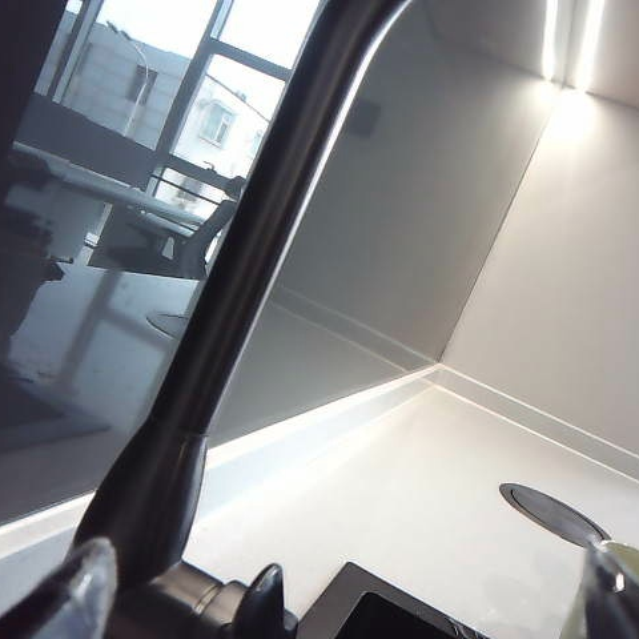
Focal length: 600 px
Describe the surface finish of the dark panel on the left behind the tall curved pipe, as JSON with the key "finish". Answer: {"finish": "glossy and reflective, mirroring windows and the room"}
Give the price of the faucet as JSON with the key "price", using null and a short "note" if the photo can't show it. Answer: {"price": null, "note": "The photo doesn't show what the faucet cost."}
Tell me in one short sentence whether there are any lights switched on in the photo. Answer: Yes, bright strip lights are on at the top right.
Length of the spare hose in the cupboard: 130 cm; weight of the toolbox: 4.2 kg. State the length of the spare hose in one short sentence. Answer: The spare hose is 130 cm long.
From the jaws, how far left or right is the faucet at (253, 254) (m)? Leave out the unit. Use signs: + is right. Answer: -0.046
how far in front of the tool tip is the faucet at (253, 254), along the approach
Use m. Leave out the unit. Answer: 0.137
